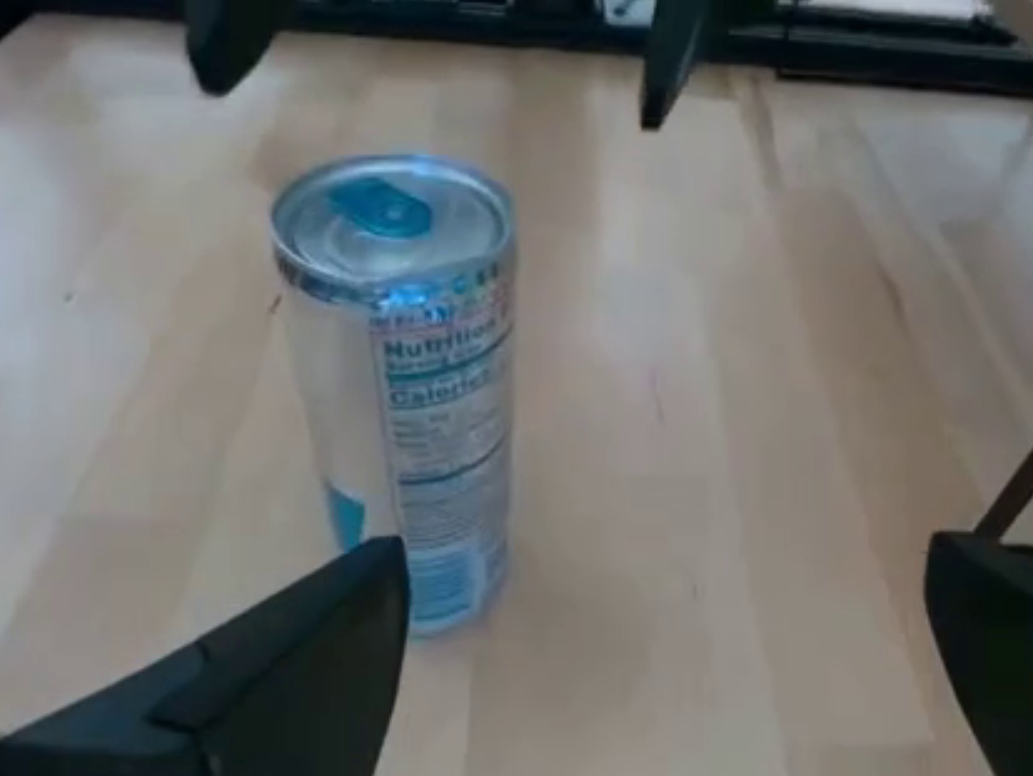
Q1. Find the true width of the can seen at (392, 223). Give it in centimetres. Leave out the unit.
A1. 4.9

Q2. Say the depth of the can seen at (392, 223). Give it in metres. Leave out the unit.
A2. 0.174

